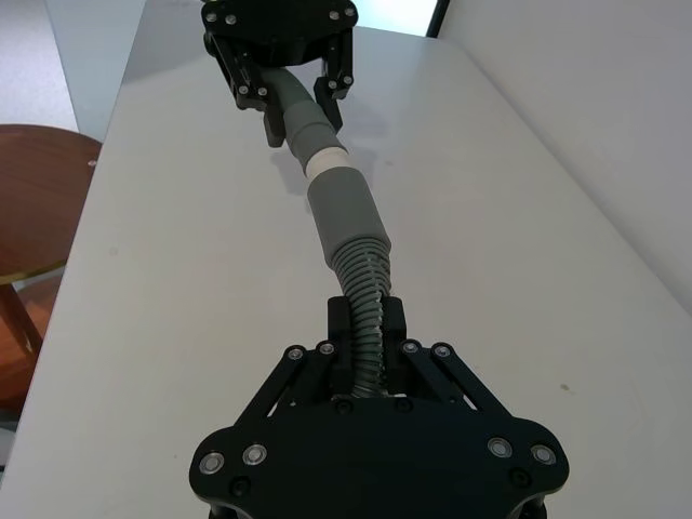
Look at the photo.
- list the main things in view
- Two black grippers, a grey ribbed hose with smooth grey end pieces, a white table and a round wooden table.
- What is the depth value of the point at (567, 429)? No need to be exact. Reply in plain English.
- The range from the camera to the point at (567, 429) is 26 cm.
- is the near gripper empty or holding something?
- holding something
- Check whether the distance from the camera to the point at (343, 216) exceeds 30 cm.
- No.
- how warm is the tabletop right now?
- can't tell from the photo
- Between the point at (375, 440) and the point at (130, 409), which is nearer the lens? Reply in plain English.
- Of the point at (130, 409) and the point at (375, 440), the camera is closer to the point at (375, 440).
